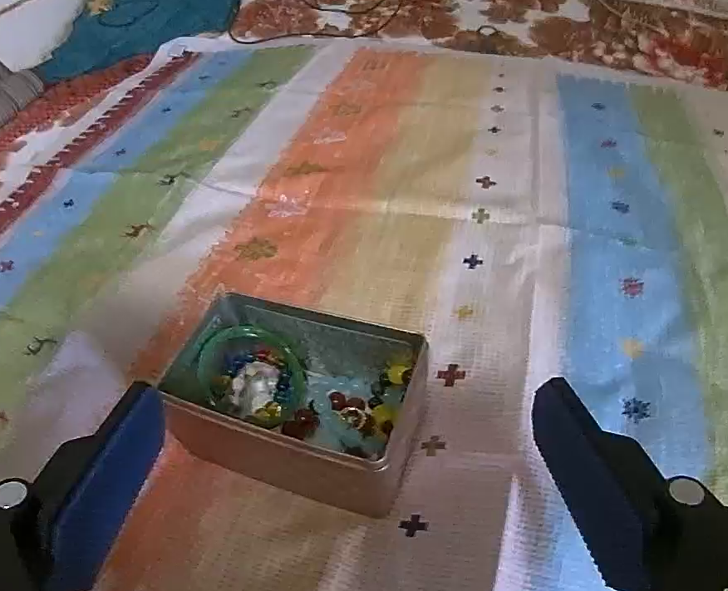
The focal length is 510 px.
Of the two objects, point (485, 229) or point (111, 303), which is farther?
point (485, 229)

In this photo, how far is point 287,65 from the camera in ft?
2.417

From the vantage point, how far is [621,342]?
358 millimetres

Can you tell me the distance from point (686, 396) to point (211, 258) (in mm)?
411

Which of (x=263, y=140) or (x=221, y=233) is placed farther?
(x=263, y=140)

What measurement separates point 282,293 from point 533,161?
0.307m

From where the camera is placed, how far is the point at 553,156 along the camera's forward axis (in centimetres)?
52.7

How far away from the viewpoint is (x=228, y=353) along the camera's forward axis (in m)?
0.347

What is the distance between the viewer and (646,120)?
58.7cm

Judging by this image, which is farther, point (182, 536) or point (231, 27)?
point (231, 27)

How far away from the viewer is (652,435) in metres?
0.302

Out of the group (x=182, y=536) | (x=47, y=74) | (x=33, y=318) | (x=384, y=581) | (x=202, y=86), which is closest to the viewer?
(x=384, y=581)

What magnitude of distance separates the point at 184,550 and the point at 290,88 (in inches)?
23.78

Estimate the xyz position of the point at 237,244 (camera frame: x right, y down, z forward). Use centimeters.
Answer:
(-11.7, -4.6, 46.1)

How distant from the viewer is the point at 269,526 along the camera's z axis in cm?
27.8

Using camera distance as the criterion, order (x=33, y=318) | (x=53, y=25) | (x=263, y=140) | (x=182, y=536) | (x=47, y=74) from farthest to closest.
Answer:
(x=53, y=25) → (x=47, y=74) → (x=263, y=140) → (x=33, y=318) → (x=182, y=536)

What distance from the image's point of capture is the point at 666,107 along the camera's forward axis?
2.014 ft

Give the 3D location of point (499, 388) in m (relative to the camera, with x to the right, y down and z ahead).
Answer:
(0.092, 0.064, 0.336)

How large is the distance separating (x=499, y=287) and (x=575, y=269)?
7.1 centimetres

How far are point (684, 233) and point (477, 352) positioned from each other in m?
0.264

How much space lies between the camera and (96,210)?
51.2 cm

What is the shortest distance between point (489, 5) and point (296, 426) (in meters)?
0.866

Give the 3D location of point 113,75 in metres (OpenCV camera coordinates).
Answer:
(-0.469, -0.403, 0.808)
